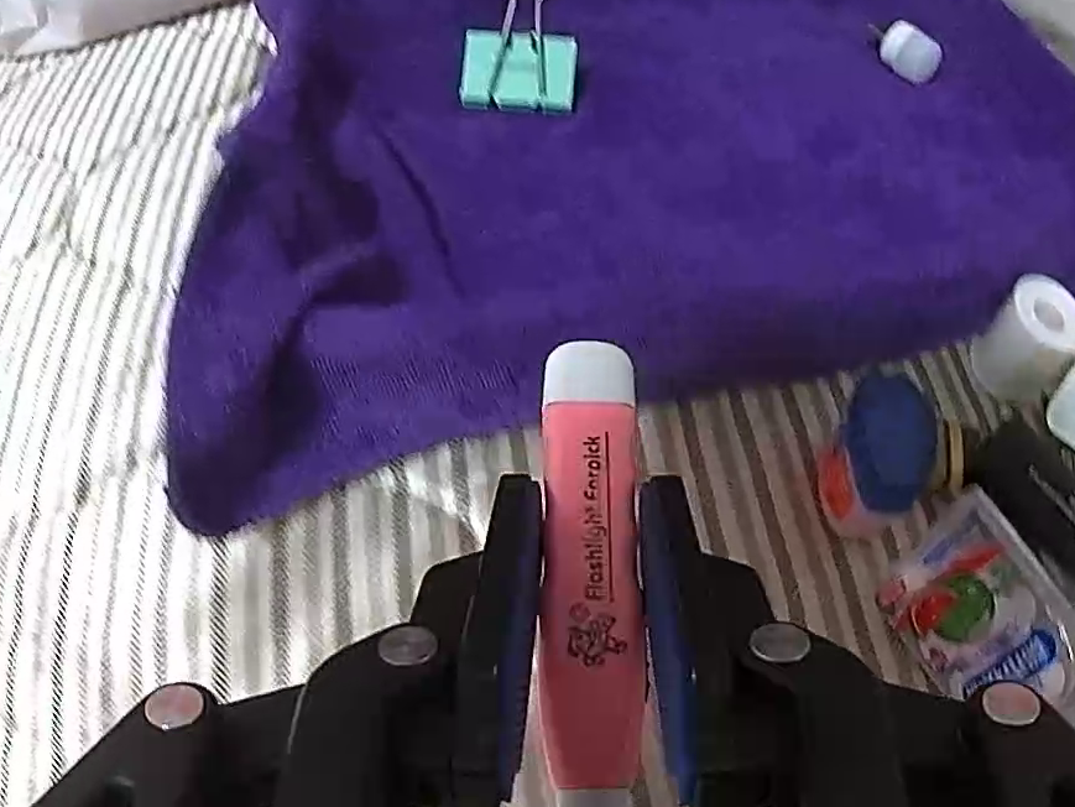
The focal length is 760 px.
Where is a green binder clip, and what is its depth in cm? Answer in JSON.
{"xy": [518, 74], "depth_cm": 27.2}
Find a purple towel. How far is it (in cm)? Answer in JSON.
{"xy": [745, 203], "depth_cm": 25.6}
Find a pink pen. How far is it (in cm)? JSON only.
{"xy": [594, 623], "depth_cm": 10.4}
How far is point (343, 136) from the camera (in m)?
0.239
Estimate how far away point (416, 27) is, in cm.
29.6
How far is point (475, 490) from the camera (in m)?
0.189
